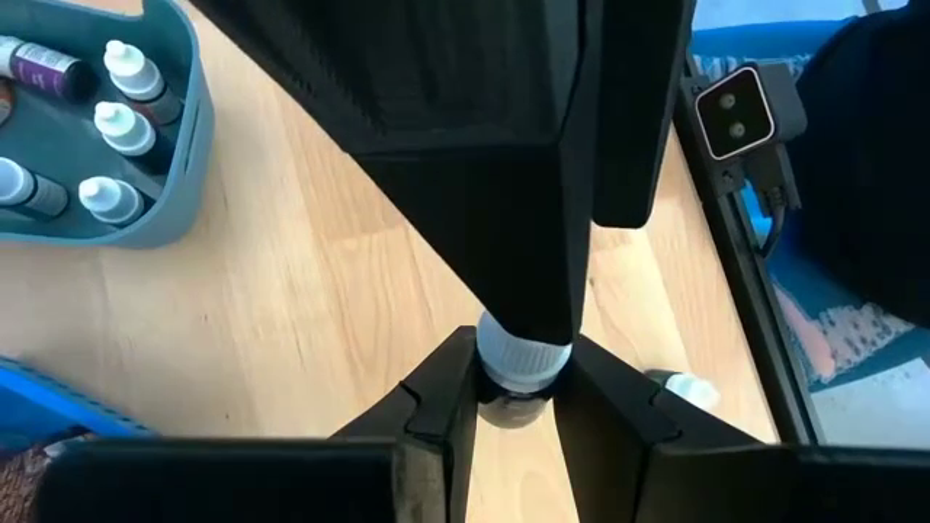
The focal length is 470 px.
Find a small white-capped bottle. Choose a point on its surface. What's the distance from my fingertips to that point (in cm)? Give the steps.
Where the fingertips would meet: pixel (513, 348), depth ≈ 11.0 cm
Small white-capped bottle: pixel (137, 77), depth ≈ 20.3 cm
Ahead = object depth - fingertip depth = 20.3 - 11.0 = 9.3 cm
Right of the fingertips ≈ -15.5 cm
Down from the fingertips ≈ -10.1 cm
Total distance = √(ahead² + right² + down²) = √(9.3² + (-15.5)² + (-10.1)²) = 20.7 cm
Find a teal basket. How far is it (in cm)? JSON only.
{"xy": [50, 138], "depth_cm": 22.5}
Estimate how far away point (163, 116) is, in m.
0.23
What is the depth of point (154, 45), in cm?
22.1
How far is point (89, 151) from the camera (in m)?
0.23
